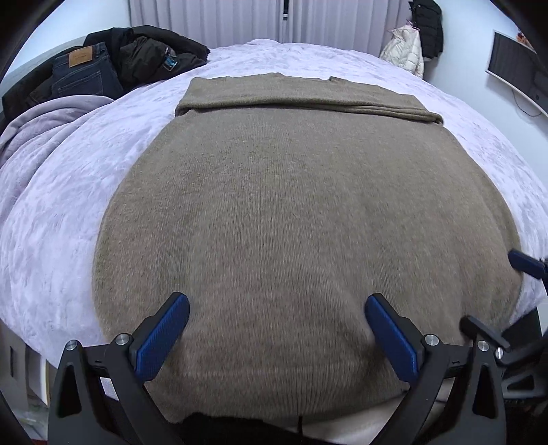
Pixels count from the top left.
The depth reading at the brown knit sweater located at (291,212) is 5.1in.
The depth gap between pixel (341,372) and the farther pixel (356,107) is 6.4in.
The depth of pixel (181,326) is 3.5in.
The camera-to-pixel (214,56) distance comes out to 28.5in.
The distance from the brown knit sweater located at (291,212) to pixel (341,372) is 3.7in.
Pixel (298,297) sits 3.9in from the camera.
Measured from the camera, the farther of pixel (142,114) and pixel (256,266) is pixel (142,114).
